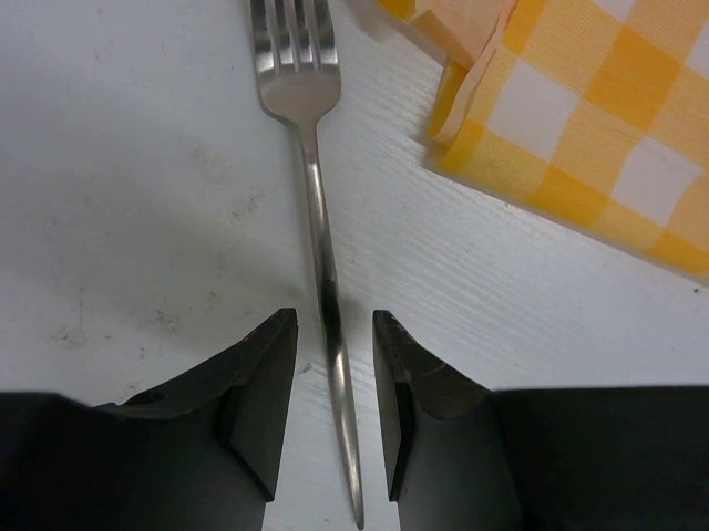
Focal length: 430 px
The steel fork at column 299, row 89 appears at a camera distance of 5.4 inches.
The scene depth at pixel column 415, row 63 is 5.6 inches.
The vector from pixel column 545, row 250 to the steel fork at column 299, row 89 has a length of 4.2 inches.
Measured in 3D, the distance from pixel column 637, row 100 to pixel column 636, row 77 is 0.3 inches.
